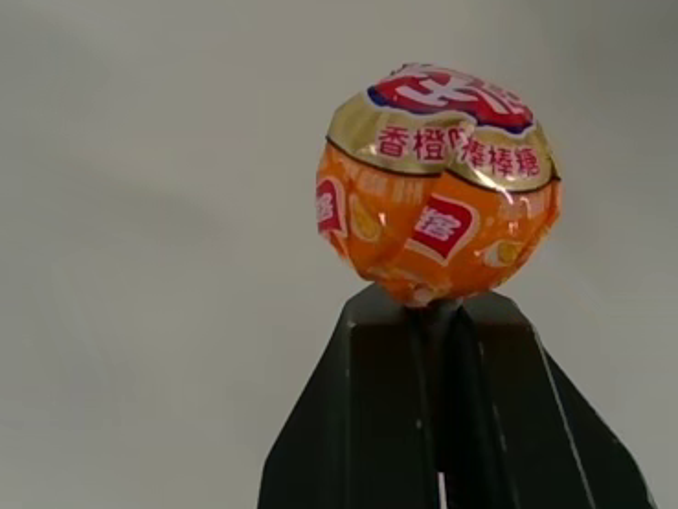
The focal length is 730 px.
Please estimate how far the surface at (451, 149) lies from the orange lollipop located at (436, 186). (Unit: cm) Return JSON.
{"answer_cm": 0.4}

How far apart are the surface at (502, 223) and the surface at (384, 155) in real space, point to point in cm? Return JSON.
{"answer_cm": 1.5}

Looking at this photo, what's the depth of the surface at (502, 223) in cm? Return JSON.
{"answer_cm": 7.7}

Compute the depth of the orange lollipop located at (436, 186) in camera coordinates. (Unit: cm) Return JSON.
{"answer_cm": 7.7}

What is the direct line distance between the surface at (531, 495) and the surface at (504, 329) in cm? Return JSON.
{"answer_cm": 2.2}

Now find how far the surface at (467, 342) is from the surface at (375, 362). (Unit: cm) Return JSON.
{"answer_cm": 1.1}

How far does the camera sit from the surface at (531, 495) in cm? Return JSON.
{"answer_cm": 6.2}

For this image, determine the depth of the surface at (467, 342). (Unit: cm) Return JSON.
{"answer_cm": 7.9}

